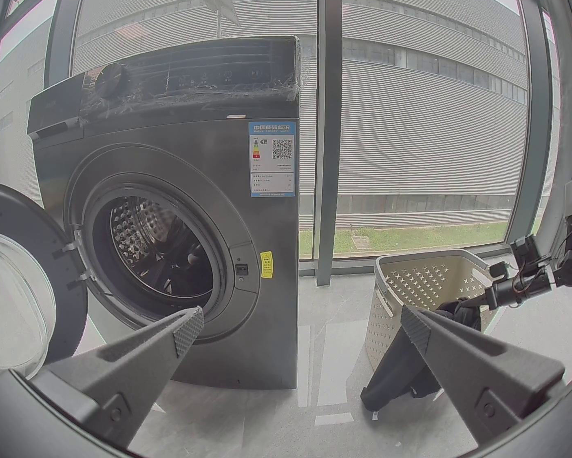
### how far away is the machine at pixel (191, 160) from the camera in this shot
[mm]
291 mm

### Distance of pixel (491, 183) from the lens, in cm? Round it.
97 cm

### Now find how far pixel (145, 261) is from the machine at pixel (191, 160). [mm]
377 mm

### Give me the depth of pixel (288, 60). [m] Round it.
0.23 m

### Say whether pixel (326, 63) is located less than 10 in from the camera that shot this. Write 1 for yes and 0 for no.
0

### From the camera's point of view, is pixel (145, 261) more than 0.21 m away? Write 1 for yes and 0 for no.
1

